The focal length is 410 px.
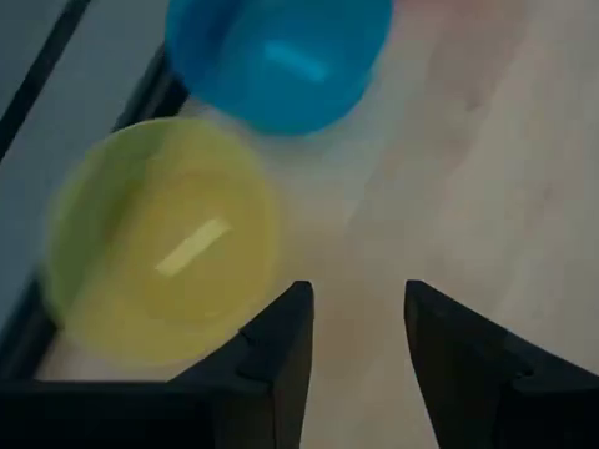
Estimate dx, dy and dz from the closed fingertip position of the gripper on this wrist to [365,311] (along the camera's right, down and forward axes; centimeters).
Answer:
(1.6, 2.4, 9.7)

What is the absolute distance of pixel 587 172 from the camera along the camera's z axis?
7.66 inches

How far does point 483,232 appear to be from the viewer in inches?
7.87

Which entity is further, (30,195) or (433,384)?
(30,195)

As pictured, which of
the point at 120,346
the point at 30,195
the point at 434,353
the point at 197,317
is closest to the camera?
the point at 434,353

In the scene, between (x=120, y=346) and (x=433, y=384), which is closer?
(x=433, y=384)

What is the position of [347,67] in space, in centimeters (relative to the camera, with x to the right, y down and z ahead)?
(2.8, -8.9, 22.9)

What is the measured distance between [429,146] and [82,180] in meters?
0.18

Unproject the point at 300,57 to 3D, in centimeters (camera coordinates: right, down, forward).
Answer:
(0.1, -9.7, 23.6)

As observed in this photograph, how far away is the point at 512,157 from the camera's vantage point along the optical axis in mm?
204

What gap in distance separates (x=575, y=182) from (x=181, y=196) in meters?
0.21

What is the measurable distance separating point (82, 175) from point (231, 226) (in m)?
0.08

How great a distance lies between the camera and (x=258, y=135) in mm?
236

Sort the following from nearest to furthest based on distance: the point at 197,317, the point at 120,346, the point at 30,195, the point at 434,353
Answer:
the point at 434,353 < the point at 120,346 < the point at 197,317 < the point at 30,195

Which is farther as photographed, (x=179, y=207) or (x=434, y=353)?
(x=179, y=207)

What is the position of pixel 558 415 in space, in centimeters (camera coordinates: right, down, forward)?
(3.1, 2.3, 4.6)

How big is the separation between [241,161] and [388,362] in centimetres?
12.5

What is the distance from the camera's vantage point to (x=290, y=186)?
22.7 centimetres

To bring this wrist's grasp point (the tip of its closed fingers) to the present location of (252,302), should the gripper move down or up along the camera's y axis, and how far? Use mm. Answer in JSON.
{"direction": "down", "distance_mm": 21}

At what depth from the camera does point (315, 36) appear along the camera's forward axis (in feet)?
0.78

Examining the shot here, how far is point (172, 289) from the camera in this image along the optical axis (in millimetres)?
222

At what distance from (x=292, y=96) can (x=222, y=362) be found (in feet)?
0.63

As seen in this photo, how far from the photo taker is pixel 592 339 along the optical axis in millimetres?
180

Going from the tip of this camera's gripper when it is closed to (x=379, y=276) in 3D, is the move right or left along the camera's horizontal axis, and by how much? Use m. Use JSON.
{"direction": "right", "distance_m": 0.024}

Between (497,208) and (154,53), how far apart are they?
222 millimetres

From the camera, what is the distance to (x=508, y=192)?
0.659 ft

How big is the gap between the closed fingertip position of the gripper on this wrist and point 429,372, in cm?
2.7
